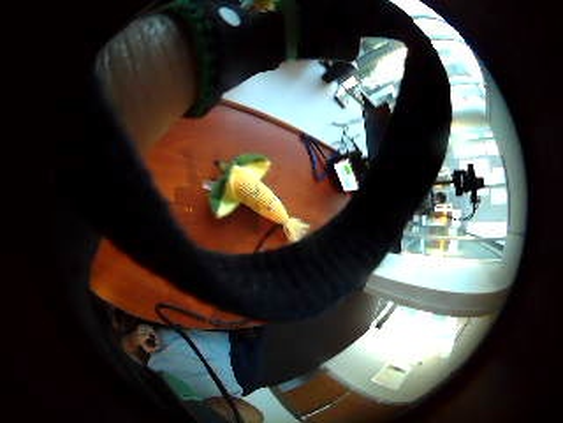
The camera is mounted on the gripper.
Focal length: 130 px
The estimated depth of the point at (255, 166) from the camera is 13 inches.
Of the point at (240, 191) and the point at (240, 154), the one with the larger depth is the point at (240, 154).
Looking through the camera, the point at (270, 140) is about 14 inches away.
